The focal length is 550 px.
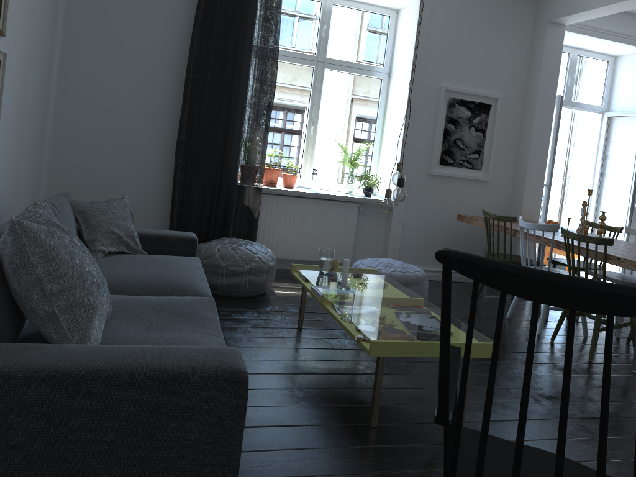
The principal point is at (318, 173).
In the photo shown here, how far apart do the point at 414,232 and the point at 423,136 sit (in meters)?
0.97

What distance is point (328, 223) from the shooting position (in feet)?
17.2

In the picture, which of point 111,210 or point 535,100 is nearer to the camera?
point 111,210

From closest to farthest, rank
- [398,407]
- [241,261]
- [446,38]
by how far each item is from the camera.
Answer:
[398,407] < [241,261] < [446,38]

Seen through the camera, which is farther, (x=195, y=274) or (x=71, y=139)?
(x=71, y=139)

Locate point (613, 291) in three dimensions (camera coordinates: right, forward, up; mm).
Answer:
(407, 753, -163)

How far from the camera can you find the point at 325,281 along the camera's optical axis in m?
8.43

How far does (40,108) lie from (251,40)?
1788mm

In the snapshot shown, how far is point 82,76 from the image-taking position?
4.54 m

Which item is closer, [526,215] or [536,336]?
[536,336]

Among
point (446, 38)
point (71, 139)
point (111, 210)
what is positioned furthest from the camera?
point (446, 38)

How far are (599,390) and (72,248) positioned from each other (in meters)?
2.91

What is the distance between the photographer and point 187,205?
15.3 ft

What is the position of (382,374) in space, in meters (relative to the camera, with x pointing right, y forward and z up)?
(0.28, 2.33, -0.86)

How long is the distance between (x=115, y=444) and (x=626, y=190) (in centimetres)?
1570

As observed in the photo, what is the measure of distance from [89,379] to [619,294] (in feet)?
4.25

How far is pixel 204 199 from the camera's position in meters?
4.75

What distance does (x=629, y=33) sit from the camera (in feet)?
19.9

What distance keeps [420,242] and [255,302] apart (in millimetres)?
2146

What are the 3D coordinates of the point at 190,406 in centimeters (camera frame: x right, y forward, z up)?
(-36, 153, -65)

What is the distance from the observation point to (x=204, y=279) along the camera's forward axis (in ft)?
10.0

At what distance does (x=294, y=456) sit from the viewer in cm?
204

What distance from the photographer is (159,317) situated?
2.27 metres
